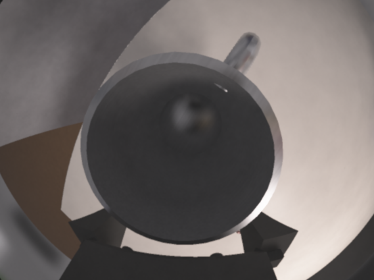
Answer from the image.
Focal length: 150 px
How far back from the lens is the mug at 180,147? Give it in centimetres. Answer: 14.7 centimetres
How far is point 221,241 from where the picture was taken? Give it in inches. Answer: 7.2 inches
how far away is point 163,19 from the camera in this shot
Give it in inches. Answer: 4.7 inches
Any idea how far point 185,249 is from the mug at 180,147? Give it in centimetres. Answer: 17.5 centimetres
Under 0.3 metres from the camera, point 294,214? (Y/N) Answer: Y
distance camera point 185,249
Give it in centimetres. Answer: 19.2 centimetres
